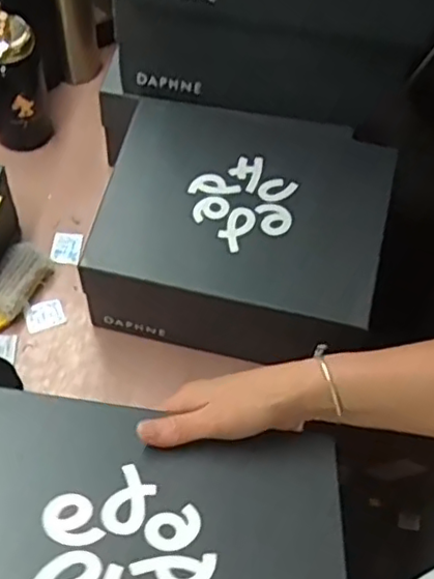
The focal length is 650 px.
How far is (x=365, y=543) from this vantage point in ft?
4.281

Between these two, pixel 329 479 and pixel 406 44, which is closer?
pixel 329 479

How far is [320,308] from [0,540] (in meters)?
0.399

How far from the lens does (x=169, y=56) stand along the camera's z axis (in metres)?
0.766

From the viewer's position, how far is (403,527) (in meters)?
1.321

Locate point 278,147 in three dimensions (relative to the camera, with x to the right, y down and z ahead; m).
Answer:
(0.063, -0.142, 0.769)

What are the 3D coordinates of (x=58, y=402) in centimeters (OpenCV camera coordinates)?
(-11.8, 8.4, 47.4)

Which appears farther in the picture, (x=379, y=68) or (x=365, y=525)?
(x=365, y=525)

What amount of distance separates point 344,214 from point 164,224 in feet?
0.612

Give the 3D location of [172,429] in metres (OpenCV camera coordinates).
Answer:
(-0.031, 0.099, 0.449)

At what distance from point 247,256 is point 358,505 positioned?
84.2 cm

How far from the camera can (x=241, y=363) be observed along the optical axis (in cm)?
76.5

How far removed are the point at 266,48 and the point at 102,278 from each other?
0.923ft

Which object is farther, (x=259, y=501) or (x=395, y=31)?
(x=395, y=31)

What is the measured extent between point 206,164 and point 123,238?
0.130 m

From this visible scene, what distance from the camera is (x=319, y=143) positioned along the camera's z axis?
78.4 cm

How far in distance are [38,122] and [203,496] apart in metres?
0.607

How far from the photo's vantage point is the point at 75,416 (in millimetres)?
466

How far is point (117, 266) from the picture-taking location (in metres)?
0.677

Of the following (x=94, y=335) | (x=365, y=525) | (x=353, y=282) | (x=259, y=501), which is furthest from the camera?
(x=365, y=525)

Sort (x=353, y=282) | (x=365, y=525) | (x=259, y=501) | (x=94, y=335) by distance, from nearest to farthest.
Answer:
(x=259, y=501) → (x=353, y=282) → (x=94, y=335) → (x=365, y=525)

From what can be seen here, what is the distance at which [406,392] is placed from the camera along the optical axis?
450mm

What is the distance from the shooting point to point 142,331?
0.757 metres
